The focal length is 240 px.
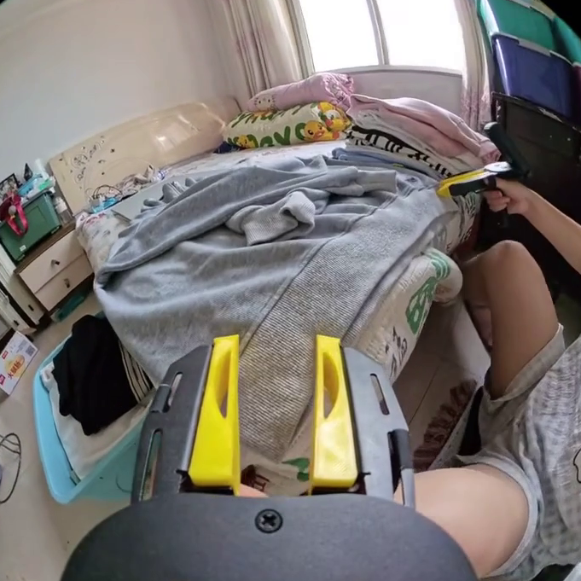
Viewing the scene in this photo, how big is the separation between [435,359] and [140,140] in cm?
433.3

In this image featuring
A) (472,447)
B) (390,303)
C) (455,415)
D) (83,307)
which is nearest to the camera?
(390,303)

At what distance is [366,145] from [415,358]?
1.088 metres

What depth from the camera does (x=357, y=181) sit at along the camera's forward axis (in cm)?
58.4

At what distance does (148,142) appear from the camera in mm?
2909

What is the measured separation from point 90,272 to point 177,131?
2564 mm

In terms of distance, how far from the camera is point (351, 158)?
1.058 m

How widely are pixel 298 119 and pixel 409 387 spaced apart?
2710 millimetres

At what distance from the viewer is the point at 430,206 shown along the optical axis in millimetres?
604

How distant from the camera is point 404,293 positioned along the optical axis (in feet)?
1.260

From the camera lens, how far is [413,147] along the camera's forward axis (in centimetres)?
89.4

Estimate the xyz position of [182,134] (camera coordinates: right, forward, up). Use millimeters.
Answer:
(-1660, 3239, 2594)

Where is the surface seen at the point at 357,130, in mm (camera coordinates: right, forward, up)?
(329, 1022, 781)

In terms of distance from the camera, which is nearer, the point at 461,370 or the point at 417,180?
the point at 417,180

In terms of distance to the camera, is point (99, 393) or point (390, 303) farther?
point (99, 393)

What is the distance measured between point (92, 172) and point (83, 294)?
68.69 inches

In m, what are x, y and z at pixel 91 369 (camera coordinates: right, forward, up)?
(-0.808, 0.725, -0.289)

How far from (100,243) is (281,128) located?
90.16 inches

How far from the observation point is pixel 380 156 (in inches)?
38.58

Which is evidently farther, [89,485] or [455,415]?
[455,415]

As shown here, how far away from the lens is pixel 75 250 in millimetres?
2035

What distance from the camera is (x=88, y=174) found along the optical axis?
2.401 meters

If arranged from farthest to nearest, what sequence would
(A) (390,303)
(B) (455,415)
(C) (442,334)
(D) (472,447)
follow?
(C) (442,334)
(B) (455,415)
(D) (472,447)
(A) (390,303)
